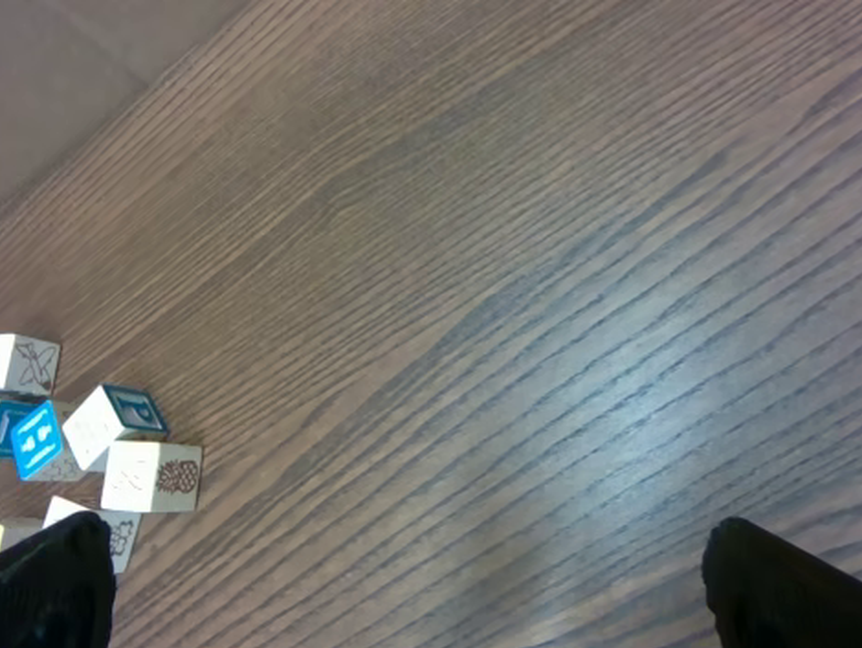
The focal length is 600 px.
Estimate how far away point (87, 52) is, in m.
0.350
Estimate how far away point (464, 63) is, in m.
0.291
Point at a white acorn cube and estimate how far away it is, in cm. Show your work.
Pixel: (156, 469)
Endpoints: (148, 511), (155, 442)
Span in the image = √((155 - 148)² + (511 - 442)²) = 69 px
Real span ≈ 3.0 cm
Depth = focal length × real span / span in the image = 600 × 3.0 / 69 = 26.1 cm
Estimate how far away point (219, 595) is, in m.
0.268
